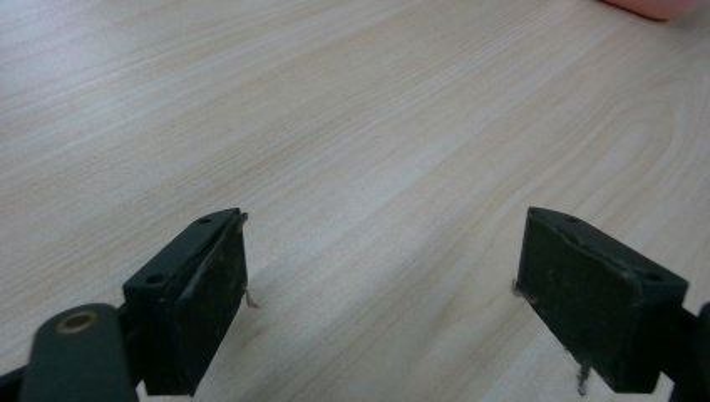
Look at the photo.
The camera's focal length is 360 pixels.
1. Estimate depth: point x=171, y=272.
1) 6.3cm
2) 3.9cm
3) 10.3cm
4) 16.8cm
1)
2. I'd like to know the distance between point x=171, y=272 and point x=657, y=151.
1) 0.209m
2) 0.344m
1)
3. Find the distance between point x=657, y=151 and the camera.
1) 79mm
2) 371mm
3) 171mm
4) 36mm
3)
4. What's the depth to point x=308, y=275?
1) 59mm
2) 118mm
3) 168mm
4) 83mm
2)
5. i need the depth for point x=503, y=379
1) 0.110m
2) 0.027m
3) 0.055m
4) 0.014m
1)
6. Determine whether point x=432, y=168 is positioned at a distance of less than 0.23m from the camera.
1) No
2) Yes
2)
